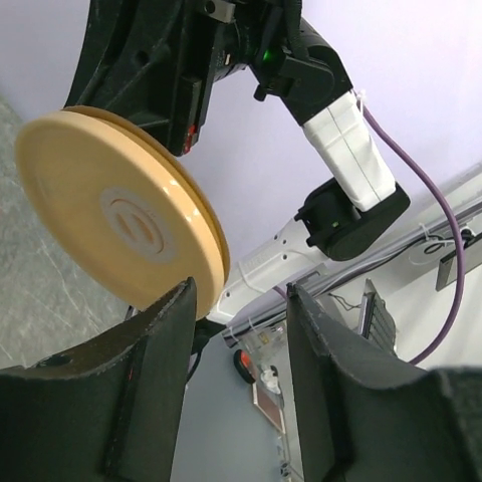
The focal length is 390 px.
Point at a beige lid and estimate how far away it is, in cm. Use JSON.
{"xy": [133, 220], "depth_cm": 17.2}
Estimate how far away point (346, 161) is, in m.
0.419
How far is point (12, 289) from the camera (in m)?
0.476
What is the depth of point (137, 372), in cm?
7.8
